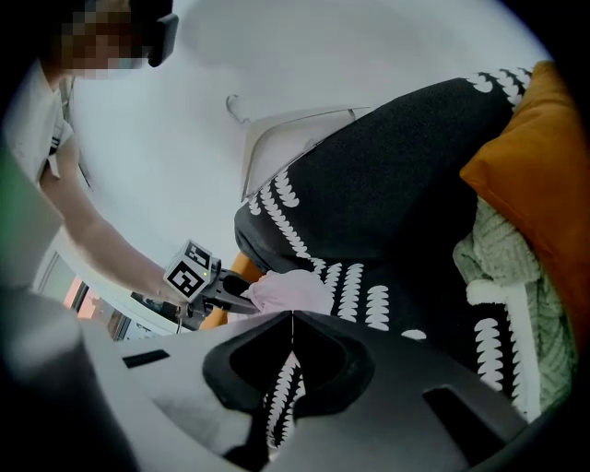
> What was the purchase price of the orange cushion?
The photo cannot show that.
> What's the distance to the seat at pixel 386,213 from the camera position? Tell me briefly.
237 millimetres from the camera.
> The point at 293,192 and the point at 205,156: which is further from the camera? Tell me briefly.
The point at 205,156, I'd say.
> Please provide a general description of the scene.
A person on the left reaches toward dark upholstery with a white leaf-like pattern, and a gripper bearing a black-and-white marker cube is near a pale pink cloth. An orange cushion and a green knitted textile lie on the right. The background is a plain, light-coloured wall.
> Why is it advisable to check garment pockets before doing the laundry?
Items left in pockets, such as tissues or pens, may be ruined or may damage the clothes.
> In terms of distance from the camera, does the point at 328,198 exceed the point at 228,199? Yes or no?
no
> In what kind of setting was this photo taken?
An indoor room
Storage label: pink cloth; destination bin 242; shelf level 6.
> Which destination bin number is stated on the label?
Bin 242
